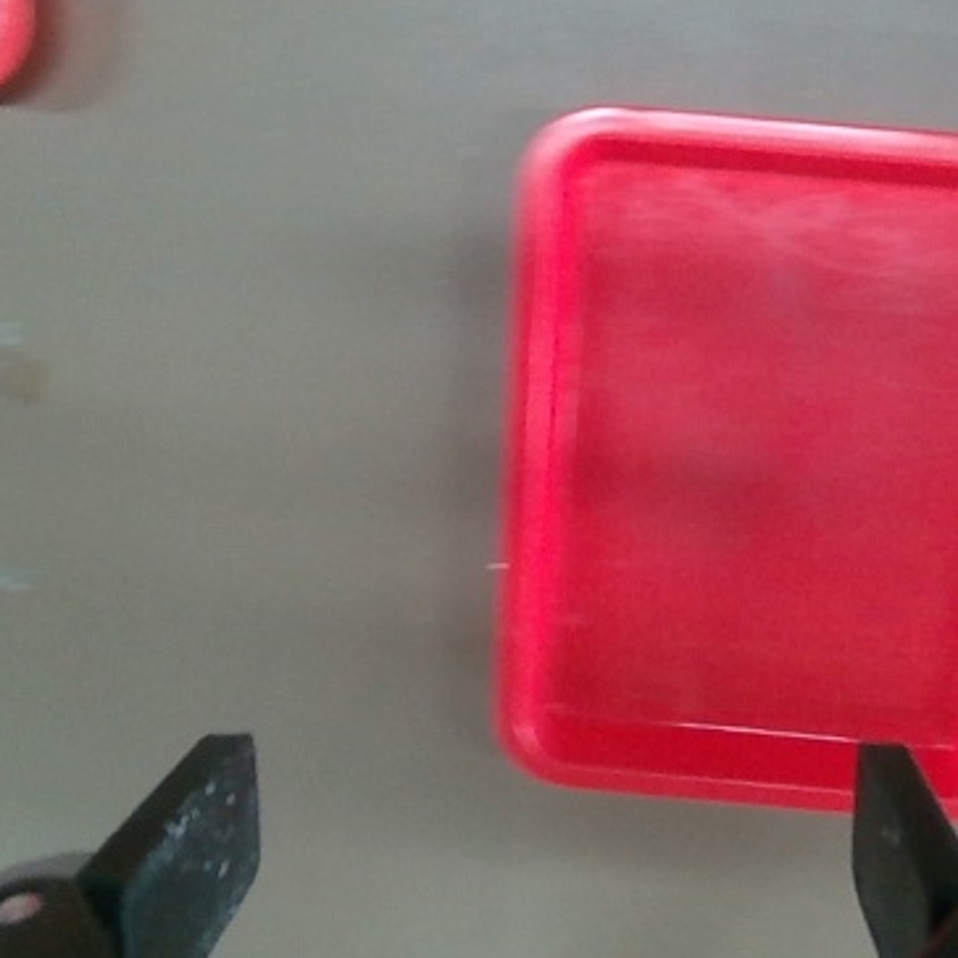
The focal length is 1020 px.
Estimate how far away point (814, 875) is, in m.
0.557
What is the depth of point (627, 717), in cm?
53.7
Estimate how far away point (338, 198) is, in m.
0.479
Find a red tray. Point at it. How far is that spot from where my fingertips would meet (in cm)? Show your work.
Where the fingertips would meet: at (566, 764), depth ≈ 16.4 cm
Red tray: at (817, 351), depth ≈ 48.5 cm
Ahead = object depth - fingertip depth = 48.5 - 16.4 = 32.1 cm
Right of the fingertips ≈ 9.8 cm
Down from the fingertips ≈ -8.0 cm
Straight-line distance = √(ahead² + right² + down²) = √(32.1² + 9.8² + (-8.0)²) = 34.5 cm
